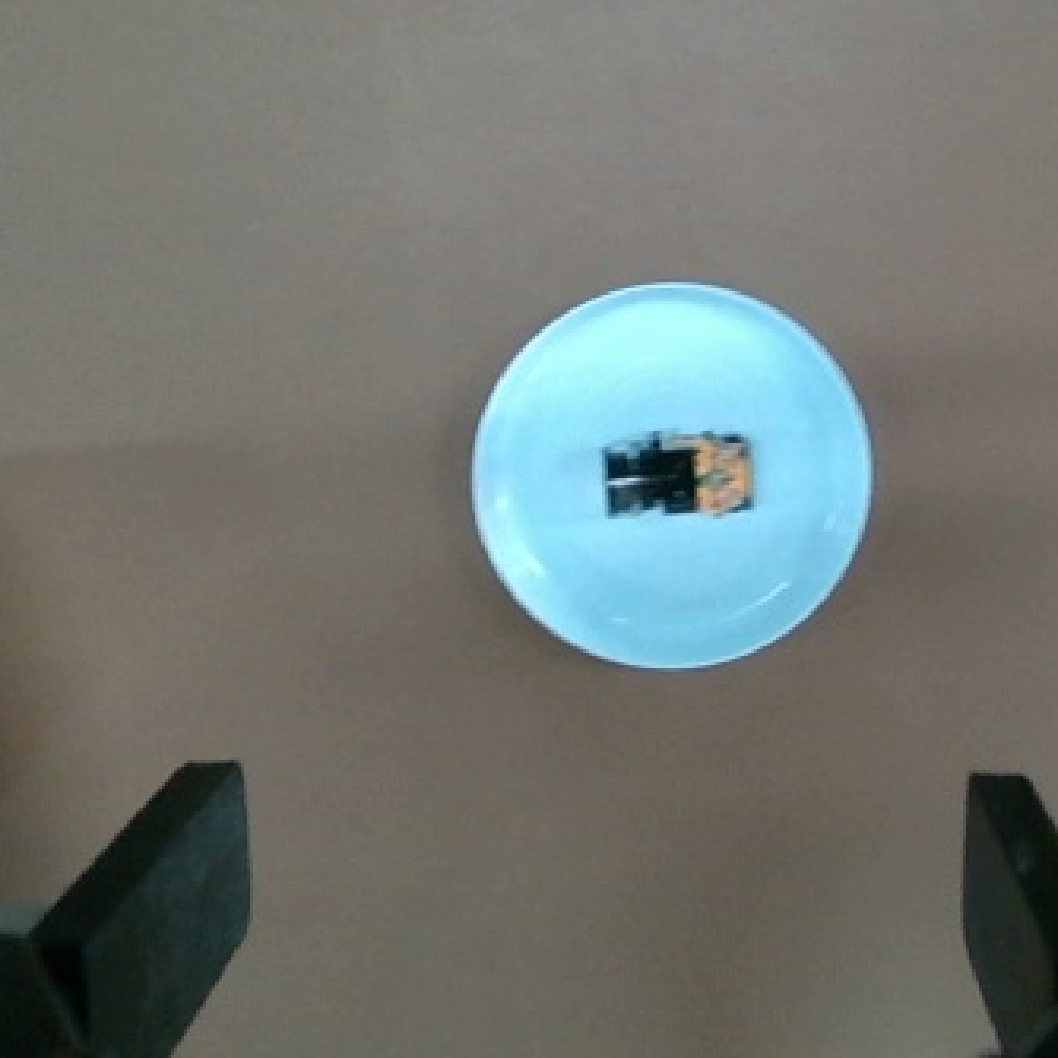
Any idea how wide the light blue plate is (cm)? Reply in plain English.
The estimated width of the light blue plate is 18.5 cm.
How far away does the light blue plate sit from the point where this was shot (cm)? Reply in plain English.
The light blue plate is at a depth of 59.2 cm.
